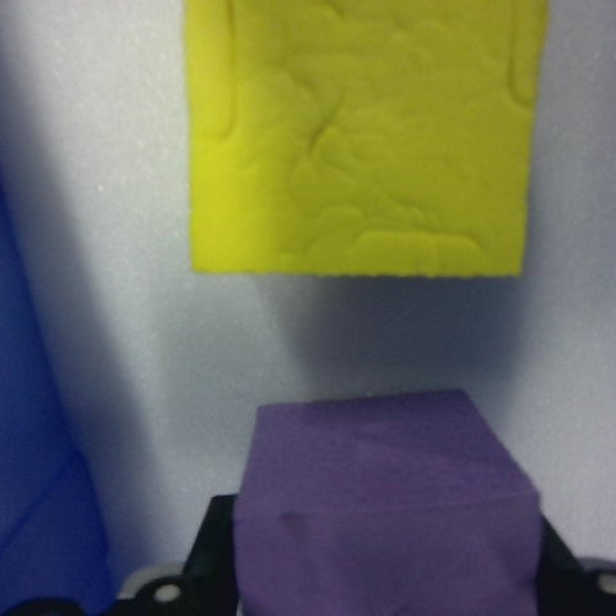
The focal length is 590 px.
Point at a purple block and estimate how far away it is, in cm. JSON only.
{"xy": [385, 493], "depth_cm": 11.1}
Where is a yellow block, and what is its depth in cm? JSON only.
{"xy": [363, 127], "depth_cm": 9.7}
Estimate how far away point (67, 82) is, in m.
0.151
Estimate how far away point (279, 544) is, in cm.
10.7
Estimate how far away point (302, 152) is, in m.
0.098
